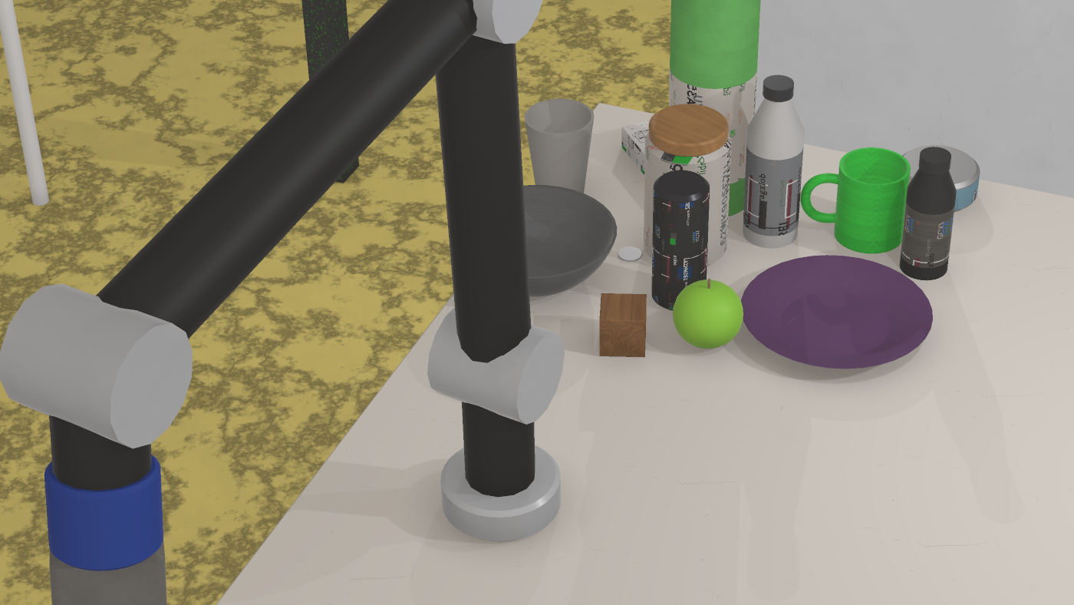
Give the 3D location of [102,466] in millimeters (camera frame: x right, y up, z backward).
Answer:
(-263, -99, -1293)

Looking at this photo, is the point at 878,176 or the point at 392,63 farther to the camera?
the point at 878,176

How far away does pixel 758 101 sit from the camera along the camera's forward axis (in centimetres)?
273.1

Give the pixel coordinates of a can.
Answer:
[679, 234]

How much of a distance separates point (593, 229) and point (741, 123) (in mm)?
183

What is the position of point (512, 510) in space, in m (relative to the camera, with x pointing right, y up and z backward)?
(-0.020, -0.175, -1.797)

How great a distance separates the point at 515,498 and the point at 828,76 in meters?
1.043

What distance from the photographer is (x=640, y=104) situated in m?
3.922

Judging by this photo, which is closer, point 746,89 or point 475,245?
point 475,245

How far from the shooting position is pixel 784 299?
2078mm

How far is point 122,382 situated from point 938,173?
1028 mm

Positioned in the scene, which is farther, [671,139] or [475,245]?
[671,139]

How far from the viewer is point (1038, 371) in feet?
6.533

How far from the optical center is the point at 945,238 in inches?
82.20

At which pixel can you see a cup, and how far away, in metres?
(559, 142), 2.175 metres

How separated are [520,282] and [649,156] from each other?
42.5 cm

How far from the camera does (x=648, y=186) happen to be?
209.9 centimetres

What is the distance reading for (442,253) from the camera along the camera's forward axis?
354.7cm

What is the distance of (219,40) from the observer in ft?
13.592
